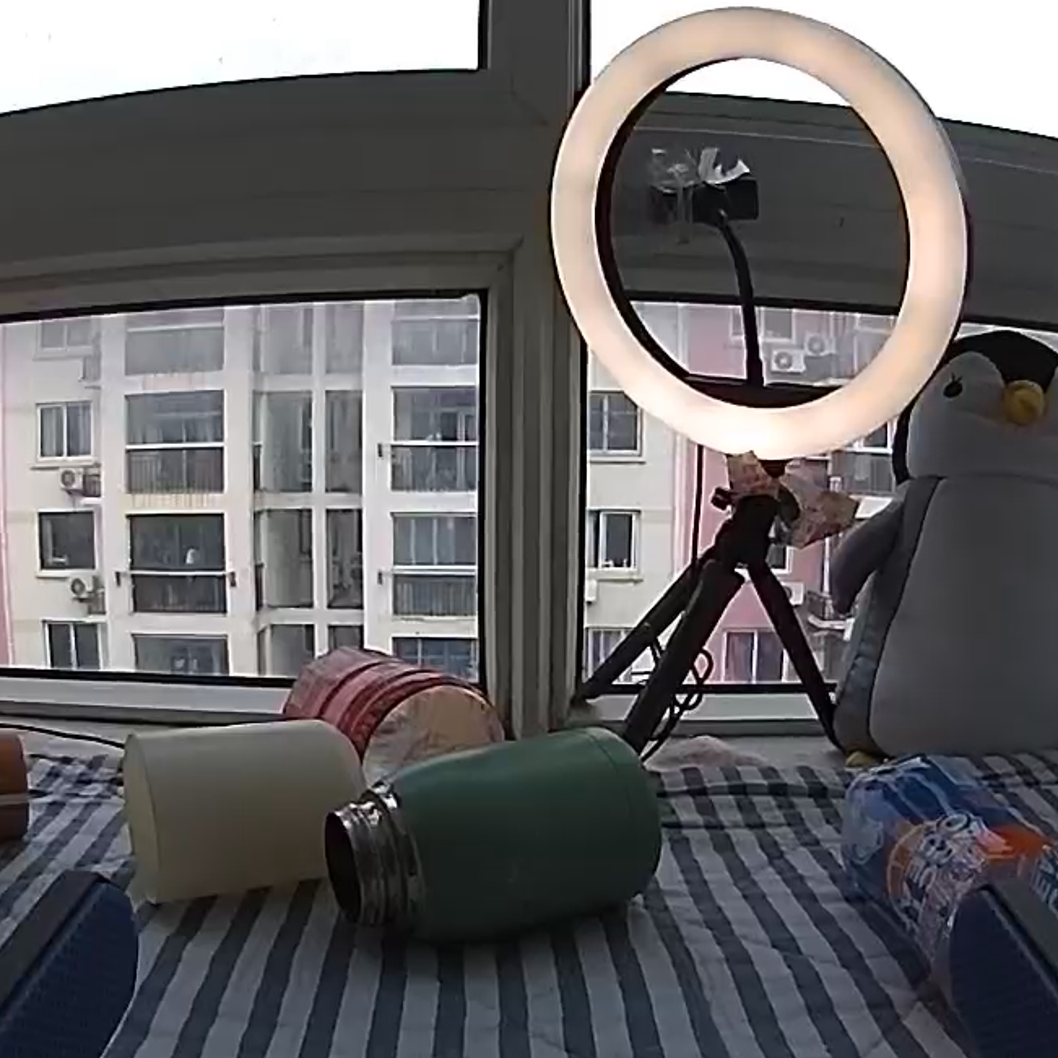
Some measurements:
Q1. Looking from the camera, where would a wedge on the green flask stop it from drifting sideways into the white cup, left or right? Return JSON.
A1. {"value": "left"}

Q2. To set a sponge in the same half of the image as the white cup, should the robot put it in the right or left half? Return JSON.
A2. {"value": "left"}

